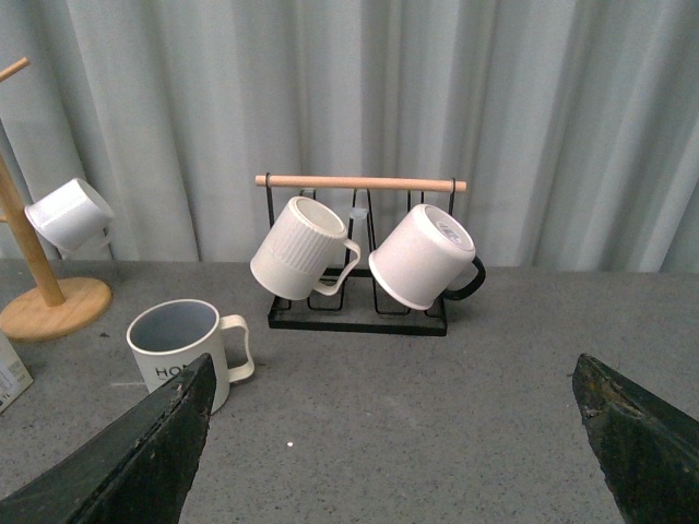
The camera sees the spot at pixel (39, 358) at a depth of 50.6 cm.
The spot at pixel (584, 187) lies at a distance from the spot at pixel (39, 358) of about 76.4 cm.
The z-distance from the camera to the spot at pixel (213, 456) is 39.4 cm.
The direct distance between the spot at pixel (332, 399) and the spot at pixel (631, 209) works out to 54.7 cm.
